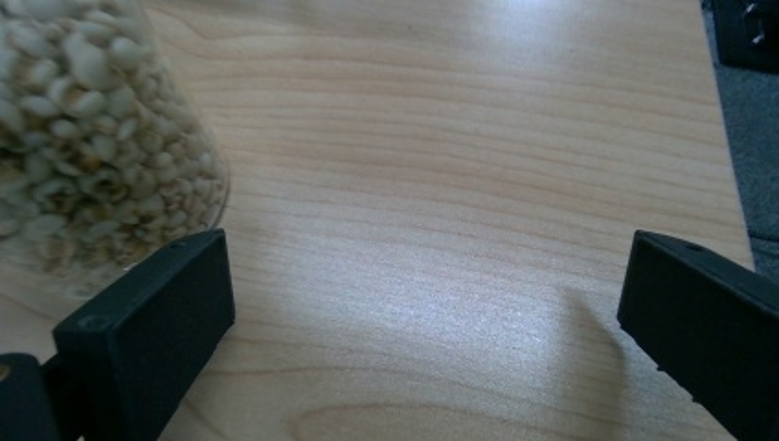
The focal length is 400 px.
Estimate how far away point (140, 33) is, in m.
0.083
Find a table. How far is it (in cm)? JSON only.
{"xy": [478, 184], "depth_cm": 12.3}
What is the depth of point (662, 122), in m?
0.134
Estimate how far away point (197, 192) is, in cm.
10.4
